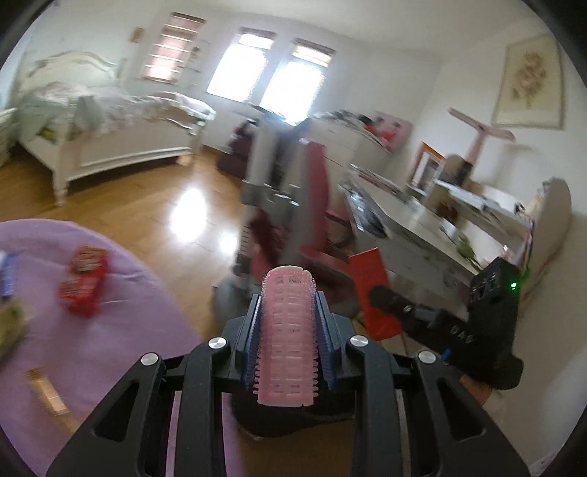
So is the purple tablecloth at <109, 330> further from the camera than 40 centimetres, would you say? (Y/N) N
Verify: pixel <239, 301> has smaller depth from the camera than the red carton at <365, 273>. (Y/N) N
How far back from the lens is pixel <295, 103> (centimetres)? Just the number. 290
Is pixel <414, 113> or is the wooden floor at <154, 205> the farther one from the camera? pixel <414, 113>
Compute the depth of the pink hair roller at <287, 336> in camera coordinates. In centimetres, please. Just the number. 10
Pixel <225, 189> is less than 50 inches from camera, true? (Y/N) N
